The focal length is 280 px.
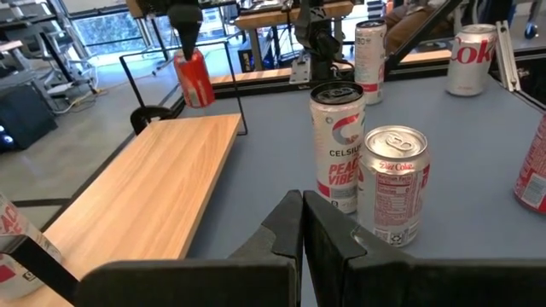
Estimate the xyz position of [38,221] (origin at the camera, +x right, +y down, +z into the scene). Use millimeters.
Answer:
(-1449, 397, 1670)

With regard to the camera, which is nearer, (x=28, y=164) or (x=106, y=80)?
(x=28, y=164)

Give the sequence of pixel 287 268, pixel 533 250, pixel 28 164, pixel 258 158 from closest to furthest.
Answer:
pixel 287 268
pixel 533 250
pixel 258 158
pixel 28 164

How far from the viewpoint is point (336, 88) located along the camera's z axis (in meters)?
0.293

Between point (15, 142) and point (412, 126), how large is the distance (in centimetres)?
331.8

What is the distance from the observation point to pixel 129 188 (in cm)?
38.3

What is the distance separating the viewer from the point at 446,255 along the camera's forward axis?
287 mm

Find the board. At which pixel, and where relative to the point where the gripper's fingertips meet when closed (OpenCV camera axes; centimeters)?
(153, 192), offset (-17.2, 2.9, 25.8)

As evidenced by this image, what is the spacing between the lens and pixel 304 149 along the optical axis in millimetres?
490

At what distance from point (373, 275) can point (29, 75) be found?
383.5cm

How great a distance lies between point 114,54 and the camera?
4037 millimetres

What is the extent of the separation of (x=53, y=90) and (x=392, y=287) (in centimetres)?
429.1

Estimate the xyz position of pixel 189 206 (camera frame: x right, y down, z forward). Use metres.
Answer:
(-0.104, 0.061, 0.334)

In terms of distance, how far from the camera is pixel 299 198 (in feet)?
0.318

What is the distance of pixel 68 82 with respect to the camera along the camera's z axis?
3.505m

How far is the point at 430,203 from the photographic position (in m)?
0.347

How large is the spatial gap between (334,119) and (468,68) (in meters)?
0.423

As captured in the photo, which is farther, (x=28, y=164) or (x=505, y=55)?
(x=28, y=164)
